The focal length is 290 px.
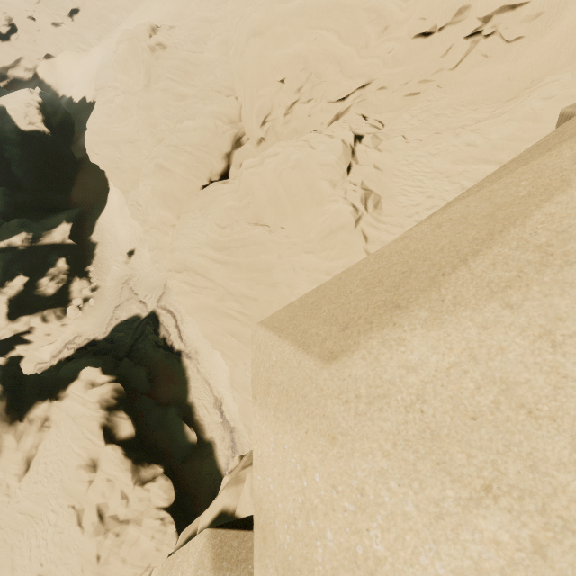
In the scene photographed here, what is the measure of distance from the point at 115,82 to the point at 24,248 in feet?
81.0

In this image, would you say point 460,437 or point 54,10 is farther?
point 54,10

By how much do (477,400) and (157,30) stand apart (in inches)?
1563

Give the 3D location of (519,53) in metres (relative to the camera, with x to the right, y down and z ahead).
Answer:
(9.90, -10.02, 12.30)

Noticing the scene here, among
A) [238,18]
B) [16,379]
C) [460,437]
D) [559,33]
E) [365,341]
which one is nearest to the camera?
[460,437]

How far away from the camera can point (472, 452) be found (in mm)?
361

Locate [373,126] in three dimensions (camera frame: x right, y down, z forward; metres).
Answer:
(4.48, -8.51, 15.16)

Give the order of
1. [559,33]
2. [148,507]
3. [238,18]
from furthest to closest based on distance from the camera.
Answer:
[148,507] → [238,18] → [559,33]

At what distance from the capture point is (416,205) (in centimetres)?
1218

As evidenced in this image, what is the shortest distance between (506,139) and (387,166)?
4.53 m

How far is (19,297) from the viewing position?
113 feet

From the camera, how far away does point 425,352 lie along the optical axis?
0.47 m

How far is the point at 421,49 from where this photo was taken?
1390 centimetres

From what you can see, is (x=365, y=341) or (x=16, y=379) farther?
(x=16, y=379)

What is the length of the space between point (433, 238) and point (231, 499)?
979cm

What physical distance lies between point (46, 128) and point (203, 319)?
160 feet

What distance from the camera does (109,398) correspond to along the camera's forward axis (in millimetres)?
24172

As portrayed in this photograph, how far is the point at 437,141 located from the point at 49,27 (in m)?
93.0

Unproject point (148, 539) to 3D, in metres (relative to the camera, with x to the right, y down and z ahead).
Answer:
(-9.15, 16.55, 18.95)

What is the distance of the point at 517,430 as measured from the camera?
347 millimetres

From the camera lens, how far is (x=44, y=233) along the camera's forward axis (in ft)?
136

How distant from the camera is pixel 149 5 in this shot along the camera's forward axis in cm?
5831

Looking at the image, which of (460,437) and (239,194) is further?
(239,194)
